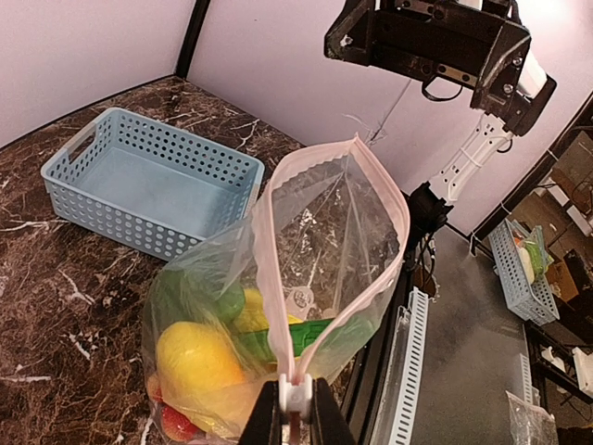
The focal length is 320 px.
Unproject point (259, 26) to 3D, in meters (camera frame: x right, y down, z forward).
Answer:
(-0.076, -0.526, 0.734)

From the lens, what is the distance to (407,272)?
62.1 cm

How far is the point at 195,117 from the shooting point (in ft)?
2.303

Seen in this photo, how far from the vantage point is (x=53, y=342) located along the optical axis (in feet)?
0.917

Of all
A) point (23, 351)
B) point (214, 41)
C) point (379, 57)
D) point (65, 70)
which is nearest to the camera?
point (379, 57)

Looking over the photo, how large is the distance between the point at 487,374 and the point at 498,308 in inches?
9.18

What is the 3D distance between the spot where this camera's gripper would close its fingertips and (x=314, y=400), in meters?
0.015

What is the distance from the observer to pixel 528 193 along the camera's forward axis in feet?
2.215

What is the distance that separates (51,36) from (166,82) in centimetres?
38.2

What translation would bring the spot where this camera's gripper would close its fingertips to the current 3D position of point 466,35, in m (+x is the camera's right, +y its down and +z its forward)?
(0.121, -0.185, 0.078)

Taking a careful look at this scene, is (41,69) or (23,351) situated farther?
(41,69)

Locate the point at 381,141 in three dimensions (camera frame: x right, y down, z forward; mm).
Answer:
(247, -220, 803)

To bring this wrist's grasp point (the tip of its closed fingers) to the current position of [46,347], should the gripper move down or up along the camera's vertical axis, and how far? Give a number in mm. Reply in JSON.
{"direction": "down", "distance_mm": 87}

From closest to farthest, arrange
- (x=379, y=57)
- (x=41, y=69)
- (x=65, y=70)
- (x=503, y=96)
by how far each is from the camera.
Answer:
(x=503, y=96) < (x=379, y=57) < (x=41, y=69) < (x=65, y=70)

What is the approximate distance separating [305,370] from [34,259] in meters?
0.420

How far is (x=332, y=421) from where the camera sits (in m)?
0.067

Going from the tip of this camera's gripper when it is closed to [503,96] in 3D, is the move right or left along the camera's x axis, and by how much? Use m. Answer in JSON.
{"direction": "right", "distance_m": 0.143}

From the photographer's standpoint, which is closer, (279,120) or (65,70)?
(65,70)

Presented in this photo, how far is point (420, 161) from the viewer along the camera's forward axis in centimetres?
79.5

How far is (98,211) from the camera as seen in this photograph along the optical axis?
0.360 meters

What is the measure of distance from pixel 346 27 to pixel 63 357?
1.355ft

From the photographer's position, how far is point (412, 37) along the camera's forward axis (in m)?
0.201

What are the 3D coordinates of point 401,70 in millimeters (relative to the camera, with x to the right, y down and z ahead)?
(88, -119, 218)

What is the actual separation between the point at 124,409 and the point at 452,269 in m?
0.726

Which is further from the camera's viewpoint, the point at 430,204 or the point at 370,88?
the point at 370,88

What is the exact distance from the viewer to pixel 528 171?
2.192ft

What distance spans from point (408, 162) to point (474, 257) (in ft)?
1.084
